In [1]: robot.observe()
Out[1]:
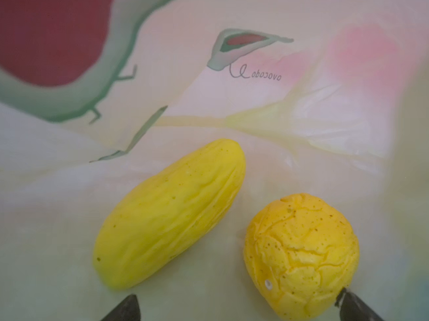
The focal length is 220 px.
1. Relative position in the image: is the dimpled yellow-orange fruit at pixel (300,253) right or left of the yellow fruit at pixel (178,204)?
Right
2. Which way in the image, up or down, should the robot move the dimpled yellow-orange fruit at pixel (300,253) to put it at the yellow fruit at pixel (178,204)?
Up
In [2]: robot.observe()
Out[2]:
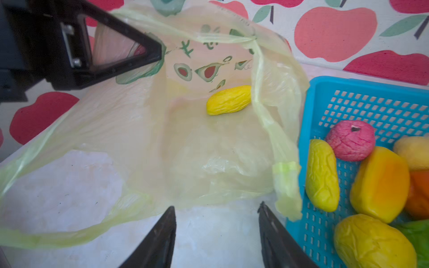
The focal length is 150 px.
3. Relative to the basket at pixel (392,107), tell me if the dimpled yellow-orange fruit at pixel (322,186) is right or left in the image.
Left
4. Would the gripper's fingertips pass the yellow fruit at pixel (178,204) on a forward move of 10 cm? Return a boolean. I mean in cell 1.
True
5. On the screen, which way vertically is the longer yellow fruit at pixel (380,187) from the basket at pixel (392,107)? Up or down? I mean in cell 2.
Down
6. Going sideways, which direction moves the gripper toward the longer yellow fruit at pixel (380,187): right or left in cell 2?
Right
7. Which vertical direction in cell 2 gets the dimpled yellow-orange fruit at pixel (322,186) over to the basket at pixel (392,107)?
Up
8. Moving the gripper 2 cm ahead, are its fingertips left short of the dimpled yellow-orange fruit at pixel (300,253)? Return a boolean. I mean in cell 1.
True
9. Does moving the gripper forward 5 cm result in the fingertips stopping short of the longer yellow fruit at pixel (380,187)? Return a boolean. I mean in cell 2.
True
